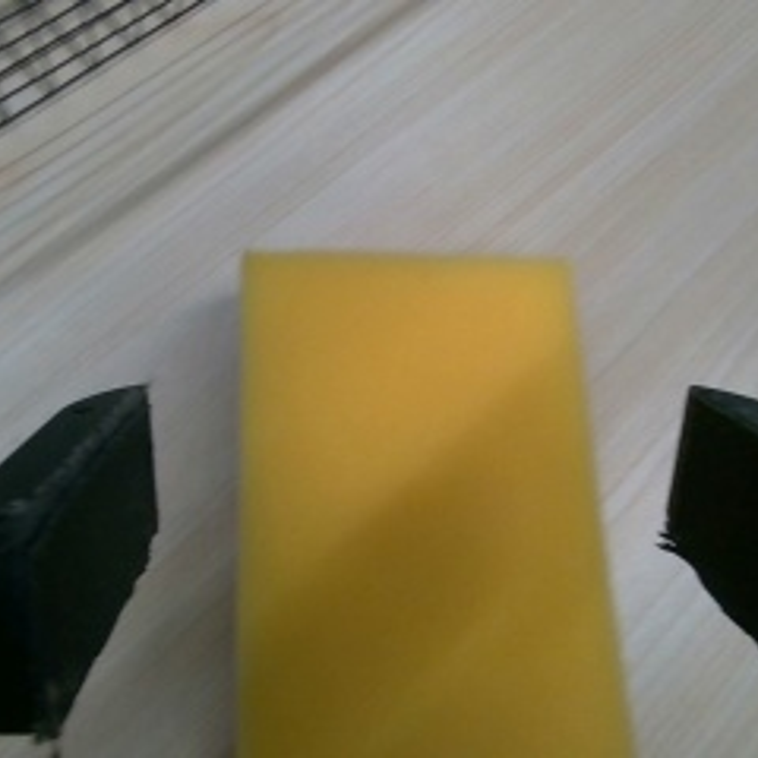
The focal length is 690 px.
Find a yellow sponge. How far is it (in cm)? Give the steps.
Position in the image: (431, 645)
Edges: (244, 505), (595, 505)
Apparent size = 595 - 244 = 351 px
True size ≈ 6.5 cm
Depth = focal length × true size / apparent size = 690 × 6.5 / 351 = 12.8 cm
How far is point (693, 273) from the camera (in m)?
0.185
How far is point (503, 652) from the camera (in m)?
0.118
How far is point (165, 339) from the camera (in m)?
0.163
